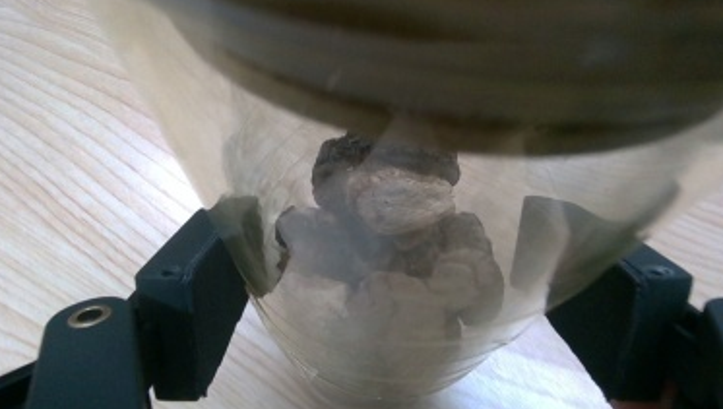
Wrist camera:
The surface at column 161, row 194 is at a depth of 18.2 centimetres.
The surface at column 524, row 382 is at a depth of 14.8 centimetres.
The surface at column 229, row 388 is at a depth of 14.4 centimetres.
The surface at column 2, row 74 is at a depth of 21.6 centimetres.
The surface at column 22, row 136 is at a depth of 19.6 centimetres.
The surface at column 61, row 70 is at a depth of 21.9 centimetres.
